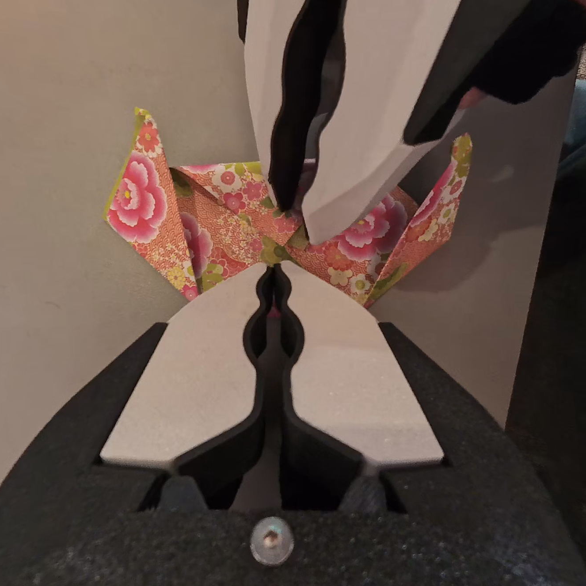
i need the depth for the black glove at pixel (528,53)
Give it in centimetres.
8.7 centimetres from the camera.
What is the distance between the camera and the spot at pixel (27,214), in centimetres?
I'd say 14.2 centimetres.
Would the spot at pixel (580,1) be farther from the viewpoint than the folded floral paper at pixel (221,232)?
No.
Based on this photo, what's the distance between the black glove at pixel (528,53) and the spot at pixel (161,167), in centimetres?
Estimated: 11.3 centimetres.
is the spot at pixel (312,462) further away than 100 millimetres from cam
No.
